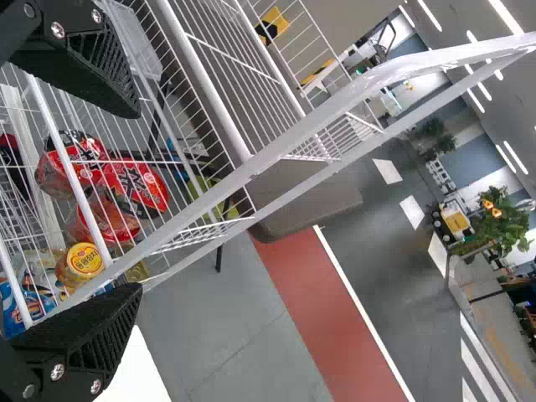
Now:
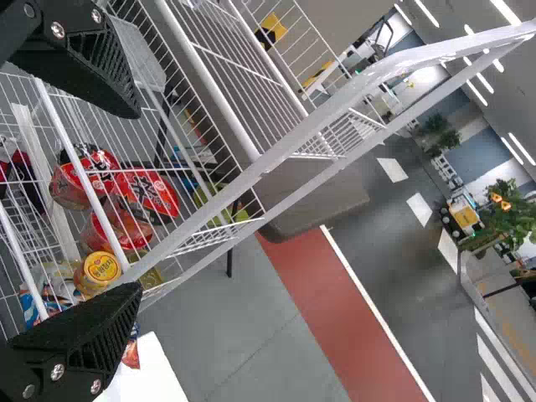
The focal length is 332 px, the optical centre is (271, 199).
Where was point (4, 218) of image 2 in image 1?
out of view
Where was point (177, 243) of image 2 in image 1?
[164, 239]
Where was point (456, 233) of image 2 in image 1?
[447, 237]
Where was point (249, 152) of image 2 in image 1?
[241, 152]
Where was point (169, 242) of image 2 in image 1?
[156, 238]
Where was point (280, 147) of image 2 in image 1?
[273, 148]
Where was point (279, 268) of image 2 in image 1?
[268, 265]
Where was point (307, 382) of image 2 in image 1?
[291, 380]
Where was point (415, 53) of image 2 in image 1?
[417, 59]
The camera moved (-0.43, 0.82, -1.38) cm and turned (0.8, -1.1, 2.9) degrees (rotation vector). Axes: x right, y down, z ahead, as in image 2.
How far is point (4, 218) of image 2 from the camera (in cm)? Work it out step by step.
Match in image 1: out of view, so can't triangulate
Depth ≈ 64.4 cm
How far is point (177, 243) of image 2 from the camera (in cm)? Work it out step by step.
Match in image 1: (164, 239)
Lens distortion: small
Corrected for the turn = (164, 239) rotated by (-0.8, 1.1, -2.9) degrees = (173, 249)
Parallax in y = 249 − 243 = 6 px, too small to triangulate
Depth ≈ 41.3 cm
